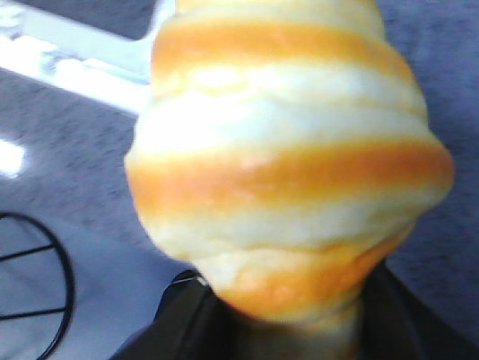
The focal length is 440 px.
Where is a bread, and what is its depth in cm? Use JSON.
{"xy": [285, 160], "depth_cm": 7.9}
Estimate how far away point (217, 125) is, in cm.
8.1
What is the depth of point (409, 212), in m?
0.093
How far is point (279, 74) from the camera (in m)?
0.084
